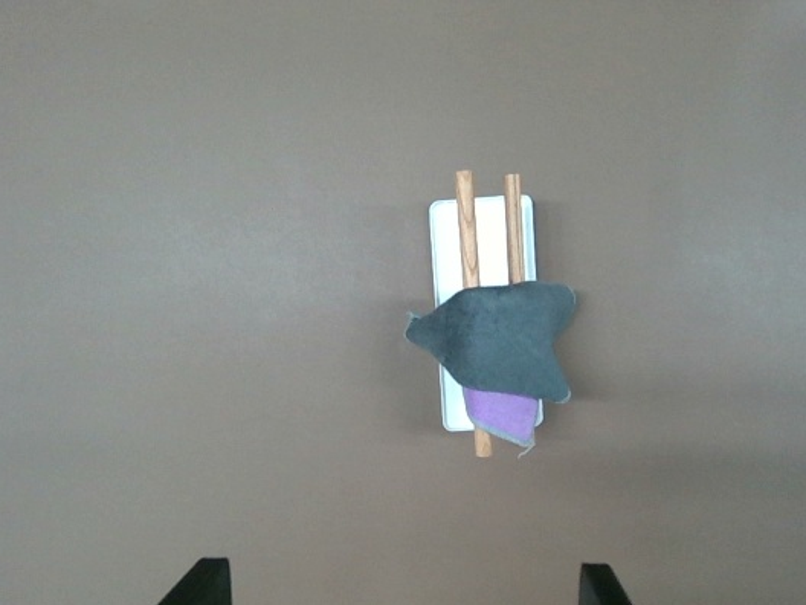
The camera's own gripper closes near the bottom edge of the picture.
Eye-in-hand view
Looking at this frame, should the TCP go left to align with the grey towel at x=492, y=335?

no

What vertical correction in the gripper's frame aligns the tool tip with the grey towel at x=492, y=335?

6.5 centimeters up

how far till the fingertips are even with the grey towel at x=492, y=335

33.1 centimeters

